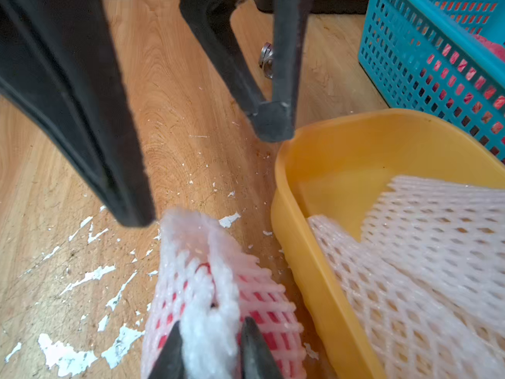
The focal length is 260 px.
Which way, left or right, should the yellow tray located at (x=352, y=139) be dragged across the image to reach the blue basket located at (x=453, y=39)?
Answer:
right
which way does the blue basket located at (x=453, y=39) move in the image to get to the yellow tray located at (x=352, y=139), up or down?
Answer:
down
